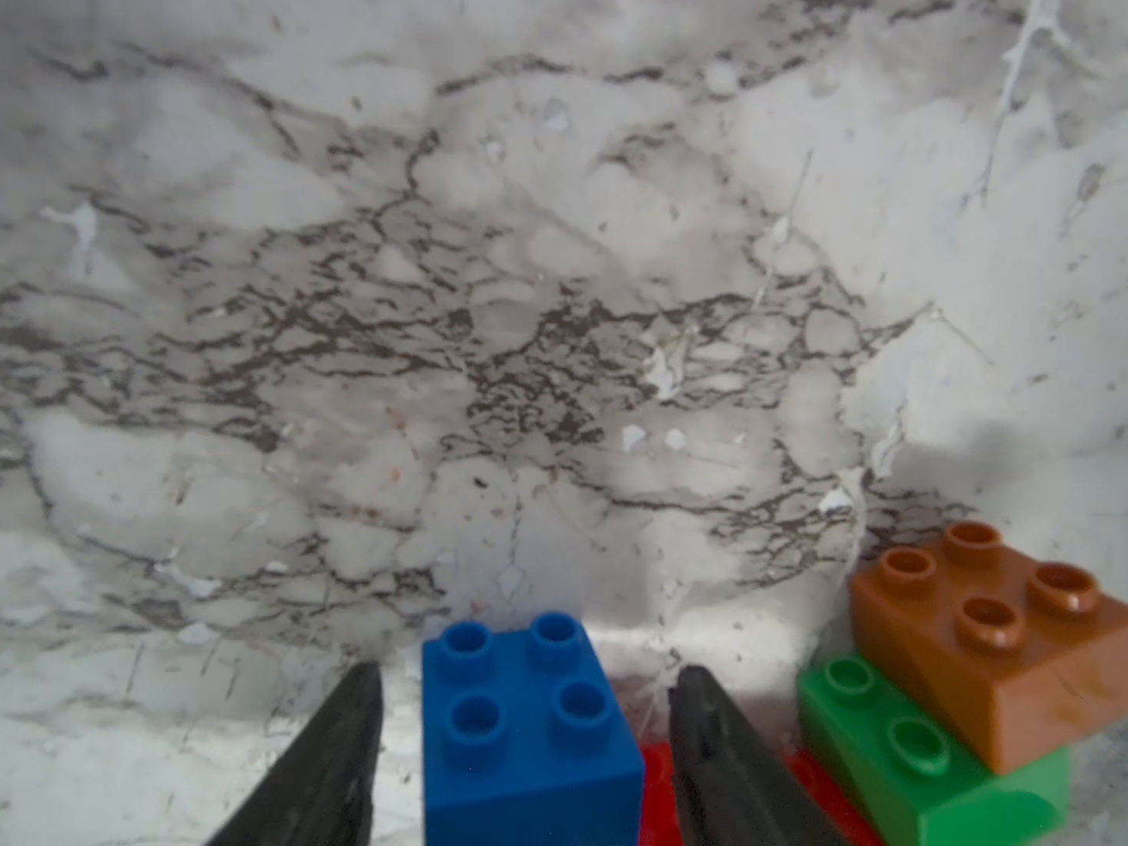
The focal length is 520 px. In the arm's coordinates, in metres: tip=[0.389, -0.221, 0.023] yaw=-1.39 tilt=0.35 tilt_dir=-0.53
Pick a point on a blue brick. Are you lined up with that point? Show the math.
Blue brick: pixel (522, 721)
Spot straight below the gripper: (523, 685)
Gap right in the image ≈ -0.004 m
Gap up in the image ≈ 0.006 m, ignoring height (the point only appears below the landing spot because of the viewpoint)
Image right, in the arm's axes = (cos(yaw), sin(yaw)) = (cos(-1.39), sin(-1.39)) = (0.180, -0.984)
Image up, in the arm's axes = (-sin(yaw), cos(yaw)) = (0.984, 0.180)
Move = gap right · image right + gap up · image up = -0.004 · (0.180, -0.984) + 0.006 · (0.984, 0.180) = (0.005, 0.005) m
New position = tip + move = (0.389, -0.221) + (0.005, 0.005) = (0.394, -0.216) m
Distance to move = √(0.005² + 0.005²) = 0.007 m
Lined up (within 0.02 m)? 0.007 < 0.02, so yes
